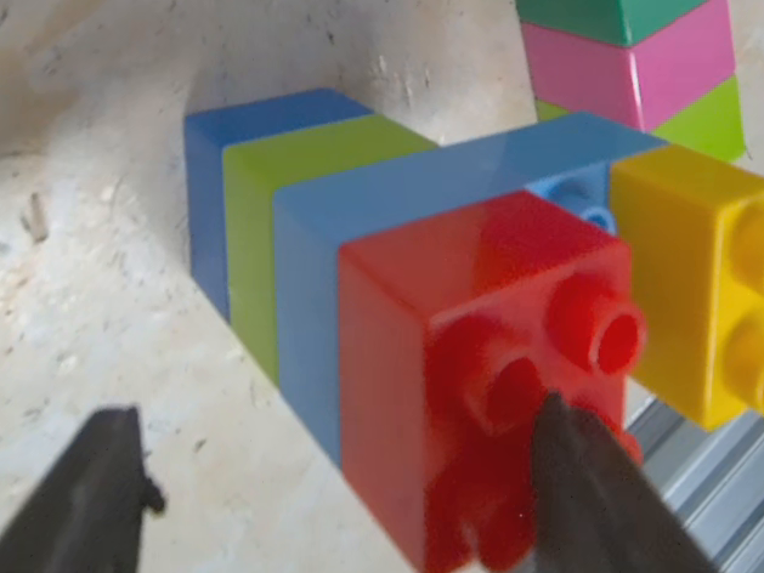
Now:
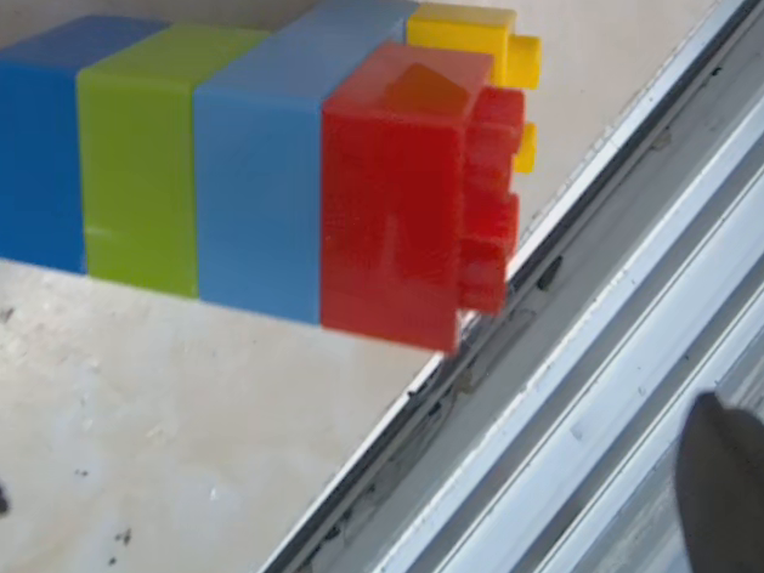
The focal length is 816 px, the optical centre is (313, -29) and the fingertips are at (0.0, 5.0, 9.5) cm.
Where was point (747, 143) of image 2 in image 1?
[751, 420]
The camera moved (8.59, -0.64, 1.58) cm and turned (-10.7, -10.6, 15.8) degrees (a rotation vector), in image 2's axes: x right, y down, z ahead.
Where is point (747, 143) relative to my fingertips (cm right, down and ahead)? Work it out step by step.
In image 1: (751, 420)
Lens distortion: small
With the camera's turn undone = (751, 420) rotated by (10.7, 10.6, -15.8) degrees = (1024, 125)
Shift in x = 1024 - 747 = 277 px
Pixels from centre = 1024 - 313 = 711 px
Depth = (focal length * move right - pixels from centre * move ahead) / shift = (816 * 8.59 - 711 * 1.58) / 277 = (7009.44 - 1123.38) / 277 = 5886.06 / 277 = 21.2 cm
Right of the camera ~ 11.2 cm
Down from the camera ~ 4.2 cm
From the fingertips = (right, down, depth) - fingertips = (11.2, 4.2, 21.2) - (0.0, 5.0, 9.5) = (11.2, -0.8, 11.7) cm
If I closed now, would that point be between the fingertips? no
